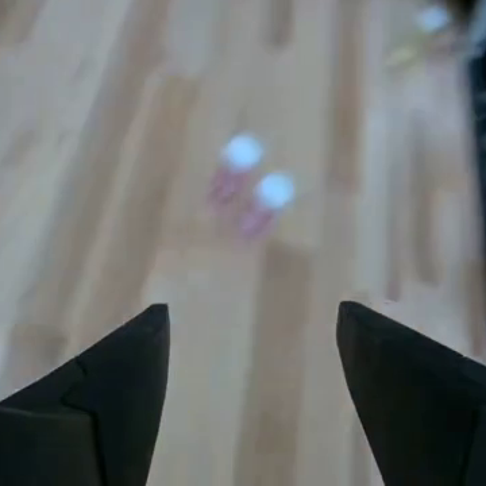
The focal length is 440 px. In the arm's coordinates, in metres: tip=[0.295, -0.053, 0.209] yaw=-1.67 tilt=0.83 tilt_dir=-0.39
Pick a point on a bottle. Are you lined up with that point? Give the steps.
Bottle: pixel (277, 189)
Spot straight below the gripper: (136, 403)
Error right in the picture: about 0.083 m
Error up in the picture: about 0.144 m
Picture right, in the arm's axes = (cos(yaw), sin(yaw)) = (cos(-1.67), sin(-1.67)) = (-0.099, -0.995)
Picture up, in the arm's axes = (-sin(yaw), cos(yaw)) = (0.995, -0.099)
Move = error right * picture right + error up * picture up = 0.083 * (-0.099, -0.995) + 0.144 * (0.995, -0.099) = (0.135, -0.097) m
Goal = tip + move = (0.295, -0.053) + (0.135, -0.097) = (0.430, -0.150) m
Length of the move = sqrt(0.135^2 + (-0.097)^2) = 0.166 m
Lined up (within 0.02 m)? 0.166 >= 0.02, so no
